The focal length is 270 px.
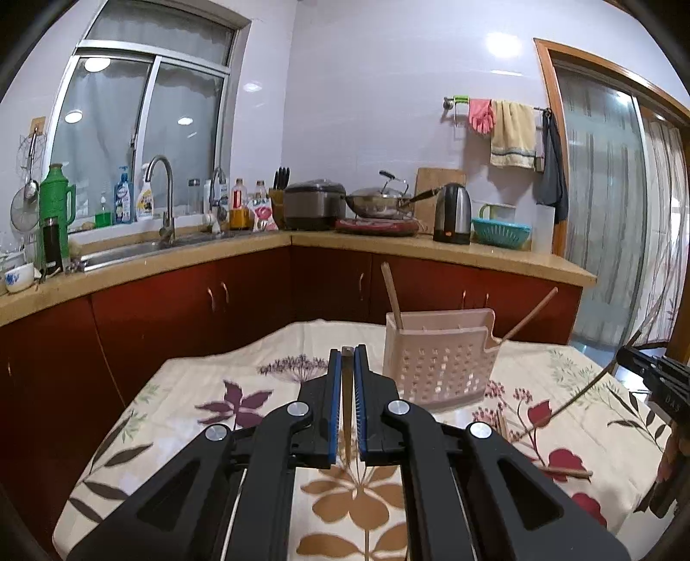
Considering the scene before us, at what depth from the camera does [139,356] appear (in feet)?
1.74

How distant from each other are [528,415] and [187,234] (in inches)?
56.63

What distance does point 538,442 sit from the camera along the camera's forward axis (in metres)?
0.27

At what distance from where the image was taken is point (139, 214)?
92.1 cm

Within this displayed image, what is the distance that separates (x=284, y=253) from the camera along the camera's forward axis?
104.6 centimetres

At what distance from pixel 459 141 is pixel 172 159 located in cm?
155.2

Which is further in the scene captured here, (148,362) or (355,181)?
(355,181)

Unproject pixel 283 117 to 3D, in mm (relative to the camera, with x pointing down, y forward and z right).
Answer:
(-1234, 1561, -450)

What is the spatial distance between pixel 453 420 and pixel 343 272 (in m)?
0.71

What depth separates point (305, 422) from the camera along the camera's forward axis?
0.08 metres

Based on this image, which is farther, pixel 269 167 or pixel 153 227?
pixel 269 167

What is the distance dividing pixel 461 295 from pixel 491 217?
0.48 meters

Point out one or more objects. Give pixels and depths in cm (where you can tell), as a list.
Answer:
- counter (216,250): 73.0 cm
- flowered tablecloth (207,397): 37.3 cm
- cloth (550,385): 39.5 cm
- pale pink perforated utensil holder (440,356): 33.7 cm
- wooden chopstick (347,406)

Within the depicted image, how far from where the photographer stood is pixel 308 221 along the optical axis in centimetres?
115.0

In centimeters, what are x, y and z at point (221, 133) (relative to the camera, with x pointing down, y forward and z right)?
(-95.7, 127.6, -76.7)

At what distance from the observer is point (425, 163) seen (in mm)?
1246

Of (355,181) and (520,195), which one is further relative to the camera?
(355,181)

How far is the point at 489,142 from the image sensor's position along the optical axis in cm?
104.9
